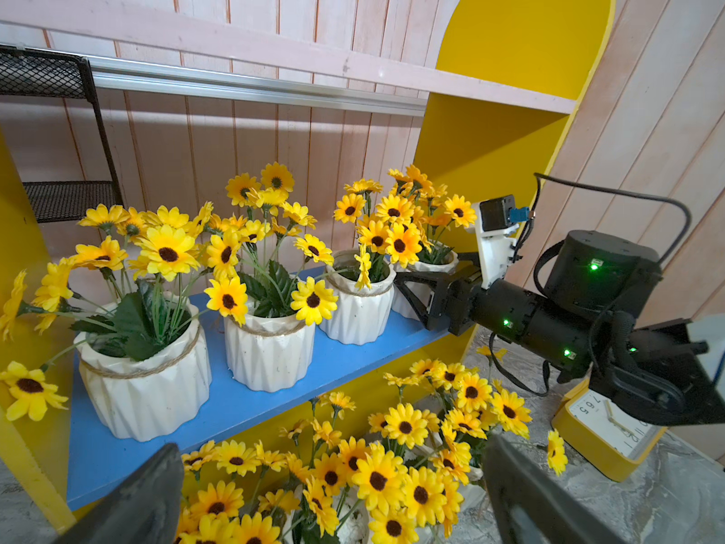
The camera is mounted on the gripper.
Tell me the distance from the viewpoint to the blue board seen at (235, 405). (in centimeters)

~27.0 centimeters.

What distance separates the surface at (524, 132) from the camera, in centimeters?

~38.1 centimeters.

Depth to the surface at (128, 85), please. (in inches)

~13.9 inches.

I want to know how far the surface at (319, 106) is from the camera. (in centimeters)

~51.4 centimeters.

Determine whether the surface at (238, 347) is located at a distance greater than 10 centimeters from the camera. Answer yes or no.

Yes.

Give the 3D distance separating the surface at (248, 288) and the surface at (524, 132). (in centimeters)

~35.5 centimeters.

